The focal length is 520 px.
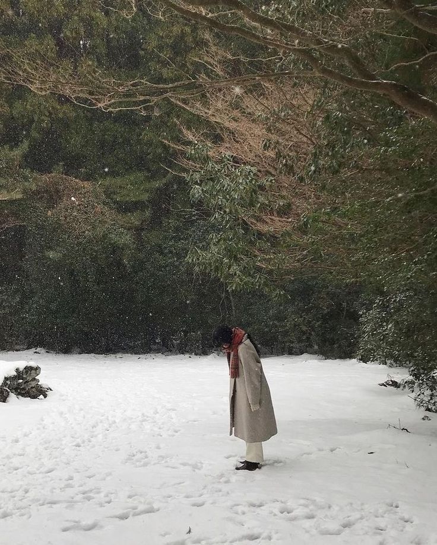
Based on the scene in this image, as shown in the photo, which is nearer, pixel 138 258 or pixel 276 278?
pixel 276 278

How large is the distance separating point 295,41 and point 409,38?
1.14 metres

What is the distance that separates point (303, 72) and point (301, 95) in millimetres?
4224

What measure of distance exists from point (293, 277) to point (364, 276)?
4595 millimetres

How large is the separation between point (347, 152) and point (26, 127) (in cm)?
1656

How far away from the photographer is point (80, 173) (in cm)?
1966

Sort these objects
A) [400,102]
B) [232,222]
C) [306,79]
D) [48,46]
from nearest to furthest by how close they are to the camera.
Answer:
[400,102], [306,79], [232,222], [48,46]

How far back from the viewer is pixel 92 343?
738 inches

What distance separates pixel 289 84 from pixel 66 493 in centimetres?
800

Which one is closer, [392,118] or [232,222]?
[392,118]

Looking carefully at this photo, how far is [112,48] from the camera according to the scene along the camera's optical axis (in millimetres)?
20062

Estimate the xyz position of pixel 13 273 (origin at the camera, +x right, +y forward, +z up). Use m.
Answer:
(-7.55, 19.11, -0.04)

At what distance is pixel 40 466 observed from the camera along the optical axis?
580 centimetres

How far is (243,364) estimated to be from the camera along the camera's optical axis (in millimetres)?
5516

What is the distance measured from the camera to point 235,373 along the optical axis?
18.4 ft

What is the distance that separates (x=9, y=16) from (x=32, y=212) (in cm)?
721

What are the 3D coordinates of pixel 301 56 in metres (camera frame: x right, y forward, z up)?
(0.72, 4.50, 1.87)

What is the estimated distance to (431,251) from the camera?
5.21m

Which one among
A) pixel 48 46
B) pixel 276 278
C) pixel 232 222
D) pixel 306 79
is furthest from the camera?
pixel 48 46

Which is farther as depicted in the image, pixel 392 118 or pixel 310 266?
pixel 310 266

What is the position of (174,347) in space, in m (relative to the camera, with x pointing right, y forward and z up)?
(-1.66, 19.53, -2.84)

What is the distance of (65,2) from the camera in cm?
1684

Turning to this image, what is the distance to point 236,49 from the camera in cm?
1566
